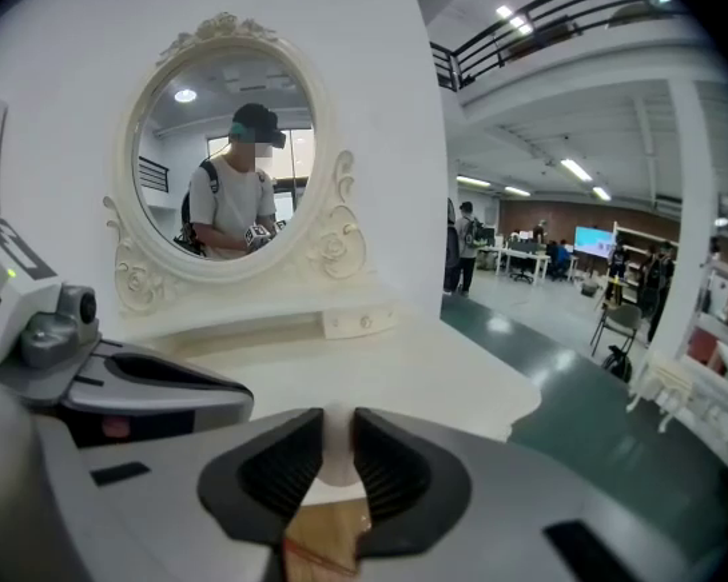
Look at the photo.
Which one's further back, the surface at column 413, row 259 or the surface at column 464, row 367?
the surface at column 413, row 259
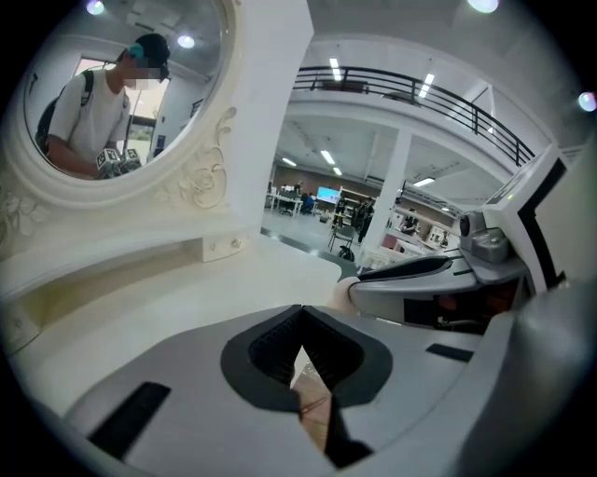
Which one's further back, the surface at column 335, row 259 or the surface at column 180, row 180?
the surface at column 335, row 259
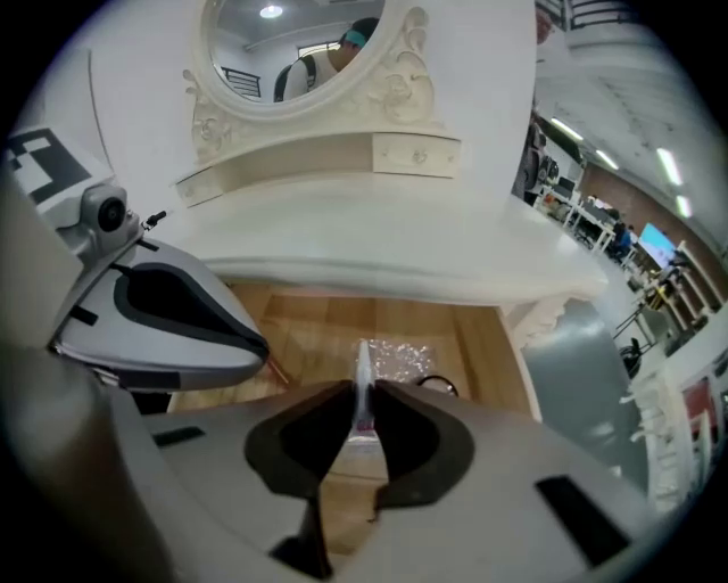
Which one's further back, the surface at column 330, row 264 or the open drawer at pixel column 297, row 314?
the open drawer at pixel column 297, row 314
